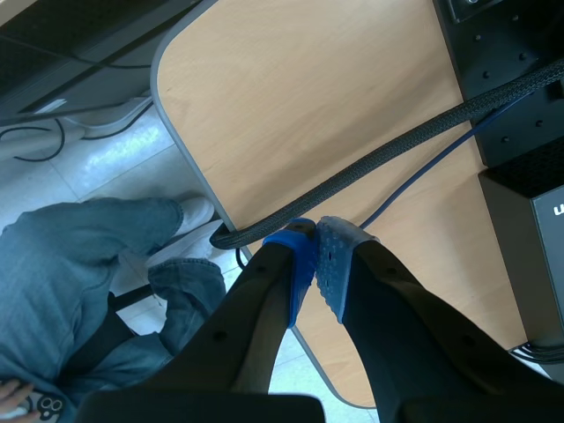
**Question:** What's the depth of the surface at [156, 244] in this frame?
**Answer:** 96.2 cm

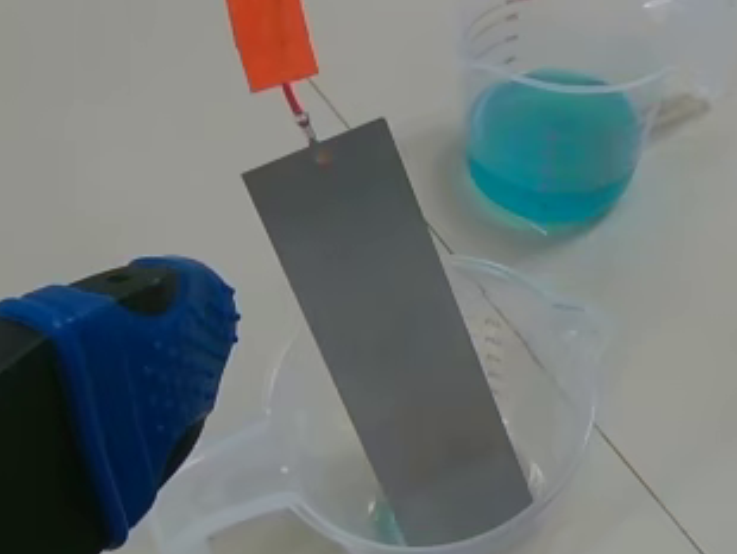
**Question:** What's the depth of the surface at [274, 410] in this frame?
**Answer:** 27.3 cm

